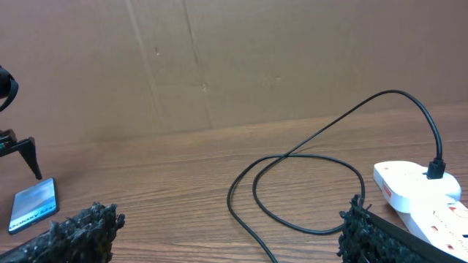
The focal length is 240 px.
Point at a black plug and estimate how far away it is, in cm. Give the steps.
Pixel: (436, 169)
Opposite edges: (434, 178), (438, 159)
Apparent span = √((438 - 434)² + (178 - 159)²) = 19 px
Physical span ≈ 2.2 cm
Distance = focal length × physical span / apparent span = 240 × 2.2 / 19 = 27.8 cm
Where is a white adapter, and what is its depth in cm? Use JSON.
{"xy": [423, 198], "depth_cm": 26.0}
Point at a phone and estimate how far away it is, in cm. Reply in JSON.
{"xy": [34, 203], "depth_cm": 46.5}
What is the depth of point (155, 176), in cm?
49.2
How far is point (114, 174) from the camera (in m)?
0.535
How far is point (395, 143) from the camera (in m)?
0.441
